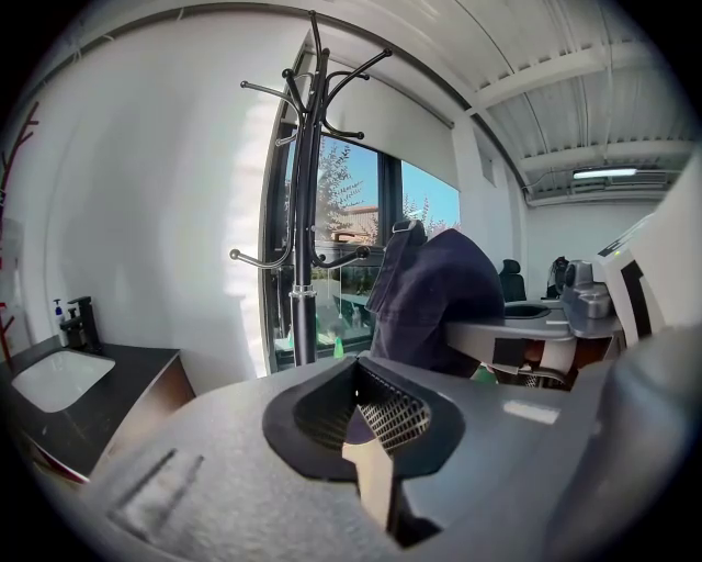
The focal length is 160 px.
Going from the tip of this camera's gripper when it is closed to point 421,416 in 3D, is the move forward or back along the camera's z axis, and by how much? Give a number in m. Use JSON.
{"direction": "back", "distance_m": 0.054}

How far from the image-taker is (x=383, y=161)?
3.288ft

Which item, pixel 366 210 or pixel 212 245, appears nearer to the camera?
pixel 212 245

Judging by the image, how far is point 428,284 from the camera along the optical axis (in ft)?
0.394

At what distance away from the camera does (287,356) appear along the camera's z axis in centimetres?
87.3

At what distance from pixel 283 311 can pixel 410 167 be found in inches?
53.82

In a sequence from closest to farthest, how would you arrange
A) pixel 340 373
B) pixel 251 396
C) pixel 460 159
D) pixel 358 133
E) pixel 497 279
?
1. pixel 251 396
2. pixel 340 373
3. pixel 497 279
4. pixel 358 133
5. pixel 460 159

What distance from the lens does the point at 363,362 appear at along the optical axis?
9.6 centimetres

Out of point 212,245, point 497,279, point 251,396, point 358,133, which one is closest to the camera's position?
point 251,396

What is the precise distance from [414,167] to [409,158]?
0.576 feet

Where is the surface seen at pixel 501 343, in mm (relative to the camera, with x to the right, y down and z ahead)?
(97, 42, 82)

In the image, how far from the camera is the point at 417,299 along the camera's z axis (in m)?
0.122

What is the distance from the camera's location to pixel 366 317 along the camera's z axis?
3.779ft

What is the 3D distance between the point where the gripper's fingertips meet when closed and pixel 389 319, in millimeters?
35

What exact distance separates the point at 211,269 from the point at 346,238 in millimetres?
695

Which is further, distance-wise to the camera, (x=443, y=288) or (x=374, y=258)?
(x=374, y=258)

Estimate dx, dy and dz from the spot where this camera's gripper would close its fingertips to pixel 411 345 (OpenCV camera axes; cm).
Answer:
(4.0, 0.0, 1.4)

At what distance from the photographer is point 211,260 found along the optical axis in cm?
40.9

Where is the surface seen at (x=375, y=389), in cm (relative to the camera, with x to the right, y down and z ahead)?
(1.3, 6.2, 8.3)

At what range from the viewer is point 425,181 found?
1.179 metres

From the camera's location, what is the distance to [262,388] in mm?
63

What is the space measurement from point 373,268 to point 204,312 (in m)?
0.945

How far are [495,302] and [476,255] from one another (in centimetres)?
4.1

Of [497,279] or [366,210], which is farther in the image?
[366,210]

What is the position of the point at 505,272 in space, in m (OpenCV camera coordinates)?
(1.786, -0.076, 1.539)

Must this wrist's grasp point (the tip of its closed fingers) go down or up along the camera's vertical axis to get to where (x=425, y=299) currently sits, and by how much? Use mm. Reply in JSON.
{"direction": "up", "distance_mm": 38}

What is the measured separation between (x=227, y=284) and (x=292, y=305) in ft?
0.999
